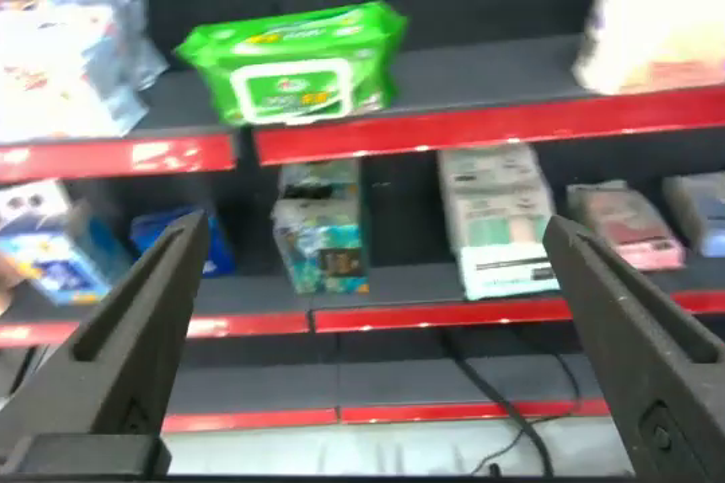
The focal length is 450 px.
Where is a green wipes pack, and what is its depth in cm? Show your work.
Pixel: (292, 61)
Edges: (205, 80), (393, 54)
Span in the image = √((393 - 205)² + (80 - 54)²) = 190 px
True span ≈ 19.1 cm
Distance from the camera = focal length × true span / span in the image = 450 × 19.1 / 190 = 45.2 cm
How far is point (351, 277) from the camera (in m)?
0.768
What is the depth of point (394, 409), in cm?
103.4
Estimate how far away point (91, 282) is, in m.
0.810
